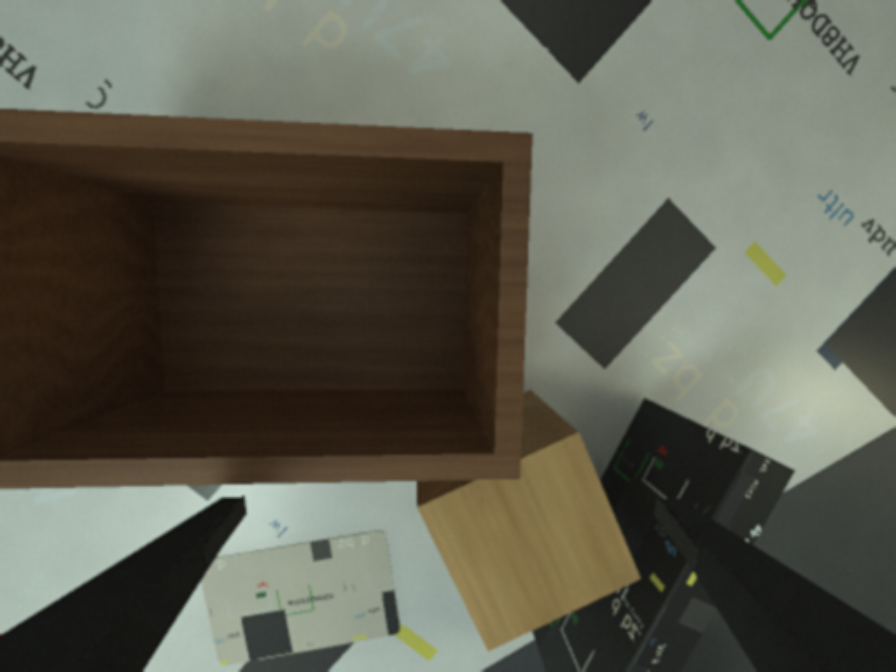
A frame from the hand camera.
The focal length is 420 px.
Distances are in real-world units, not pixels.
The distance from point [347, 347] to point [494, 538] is 9.4 centimeters.
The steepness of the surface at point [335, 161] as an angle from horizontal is 89°.
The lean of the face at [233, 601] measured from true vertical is 90°.
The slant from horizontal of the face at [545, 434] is 90°.
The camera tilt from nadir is 8°.
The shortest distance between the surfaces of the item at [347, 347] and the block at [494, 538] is 0.6 centimeters.
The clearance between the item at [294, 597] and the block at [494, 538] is 3.2 centimeters.
